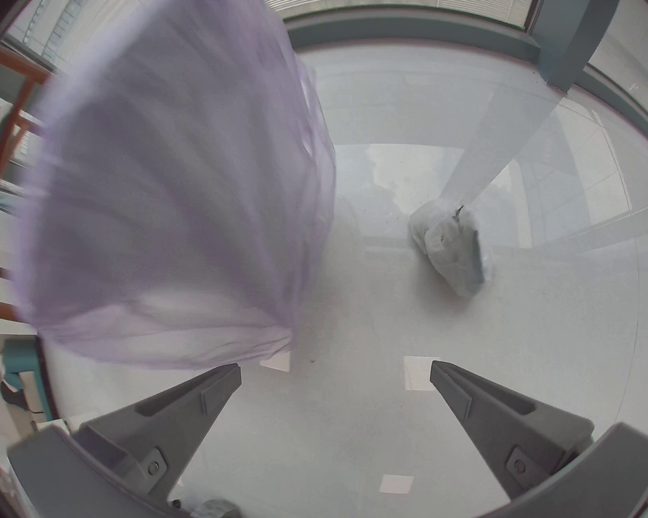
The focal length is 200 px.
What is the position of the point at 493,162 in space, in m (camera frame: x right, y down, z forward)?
(0.224, -0.132, 0.208)

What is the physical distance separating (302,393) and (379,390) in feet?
0.303

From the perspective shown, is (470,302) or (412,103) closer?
(470,302)

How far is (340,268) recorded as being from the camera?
9.39 inches

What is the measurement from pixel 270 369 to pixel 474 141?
408 mm

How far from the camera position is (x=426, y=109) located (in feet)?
0.792

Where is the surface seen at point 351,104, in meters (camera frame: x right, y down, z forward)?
(0.040, -0.237, 0.271)

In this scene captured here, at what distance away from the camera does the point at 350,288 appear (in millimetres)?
232

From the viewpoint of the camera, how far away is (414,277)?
0.216 metres

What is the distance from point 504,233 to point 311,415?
0.323 metres

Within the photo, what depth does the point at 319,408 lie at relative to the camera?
21.2 cm

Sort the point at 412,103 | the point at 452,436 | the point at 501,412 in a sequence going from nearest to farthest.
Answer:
the point at 501,412, the point at 452,436, the point at 412,103

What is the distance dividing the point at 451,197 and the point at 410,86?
0.203 metres

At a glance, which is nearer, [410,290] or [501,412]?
[501,412]

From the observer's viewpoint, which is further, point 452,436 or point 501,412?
point 452,436

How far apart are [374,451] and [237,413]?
0.620 feet

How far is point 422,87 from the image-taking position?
24.8 centimetres

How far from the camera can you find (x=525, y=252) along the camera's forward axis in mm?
184

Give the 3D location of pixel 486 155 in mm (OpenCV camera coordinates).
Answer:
(215, -142, 212)

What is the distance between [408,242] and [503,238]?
0.121 meters

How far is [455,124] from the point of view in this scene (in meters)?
0.228

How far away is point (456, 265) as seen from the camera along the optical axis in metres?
0.141

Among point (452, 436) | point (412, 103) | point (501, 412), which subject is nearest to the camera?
point (501, 412)
